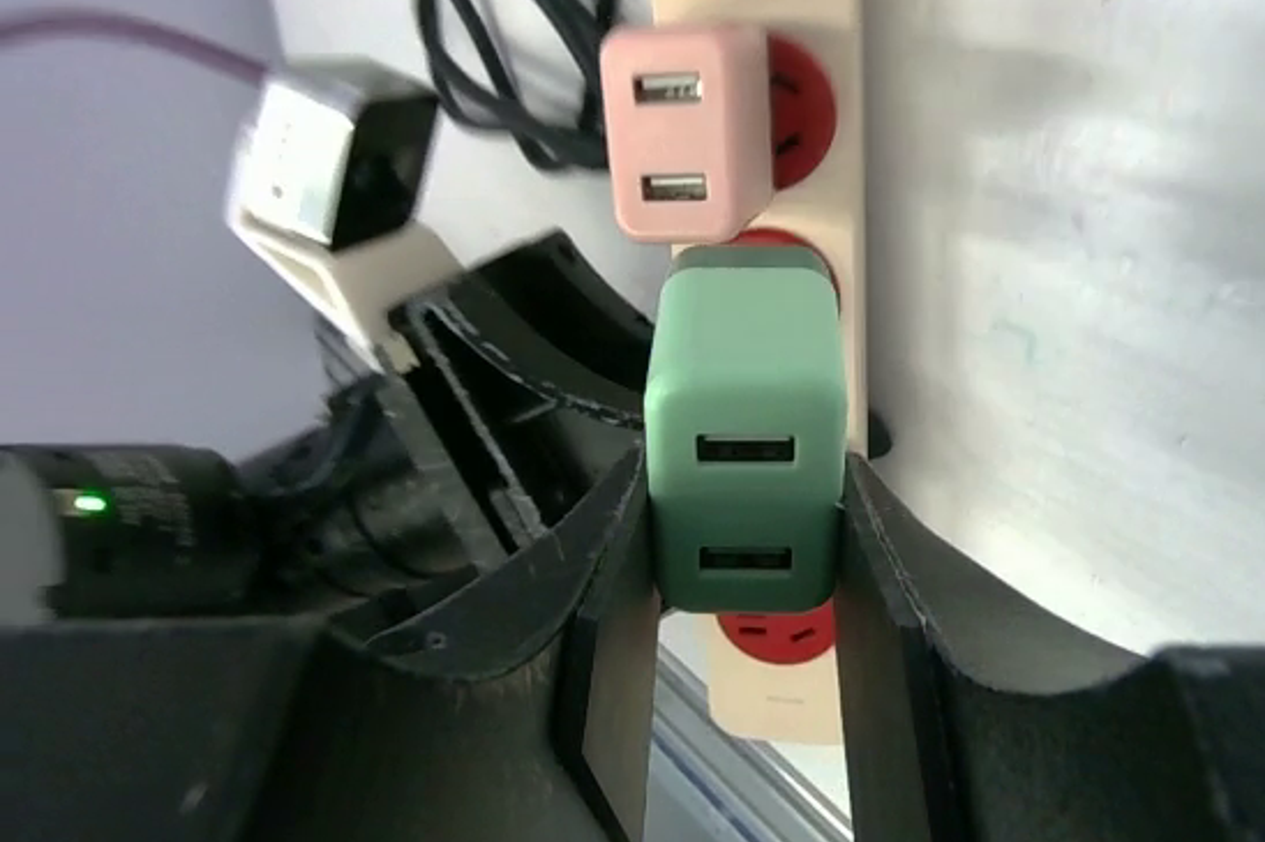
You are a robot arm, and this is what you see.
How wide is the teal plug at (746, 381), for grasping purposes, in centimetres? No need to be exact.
3 cm
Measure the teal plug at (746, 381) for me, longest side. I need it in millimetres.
54 mm
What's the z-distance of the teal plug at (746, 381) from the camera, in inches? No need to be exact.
5 in
